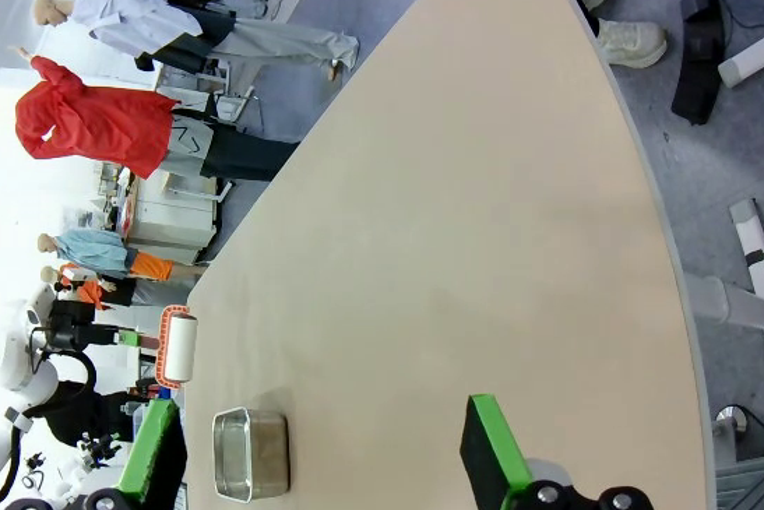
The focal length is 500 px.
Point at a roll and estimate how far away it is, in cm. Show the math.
Position in the image: (183, 326)
Opposite edges: (176, 382), (183, 314)
Size in pixels = sqrt((183 - 176)**2 + (382 - 314)**2) = 68 px
Actual size ~ 10.9 cm
Distance = focal length * actual size / size in pixels = 500 * 10.9 / 68 = 80.1 cm
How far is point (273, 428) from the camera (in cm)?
62.1
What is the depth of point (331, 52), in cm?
240.6
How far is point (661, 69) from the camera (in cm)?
93.7
